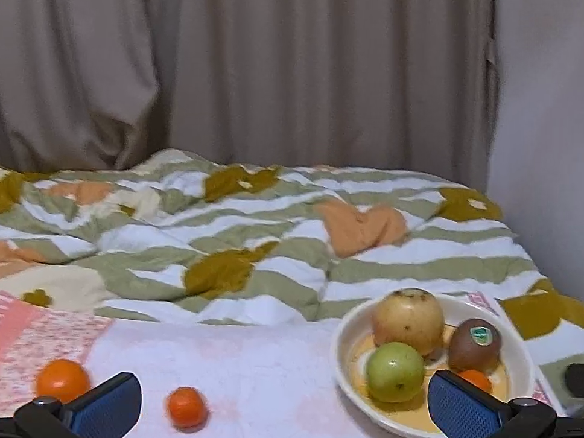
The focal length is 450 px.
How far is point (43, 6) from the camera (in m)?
1.082
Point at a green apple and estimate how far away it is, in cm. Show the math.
Pixel: (395, 366)
Edges: (395, 342), (395, 402)
Size in the image = 402 − 342 = 60 px
Real size ≈ 5.3 cm
Depth = focal length × real size / size in the image = 450 × 5.3 / 60 = 39.8 cm
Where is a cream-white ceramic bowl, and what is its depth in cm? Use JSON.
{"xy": [522, 366], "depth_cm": 39.0}
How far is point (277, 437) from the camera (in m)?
0.368
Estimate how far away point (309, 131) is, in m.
1.475
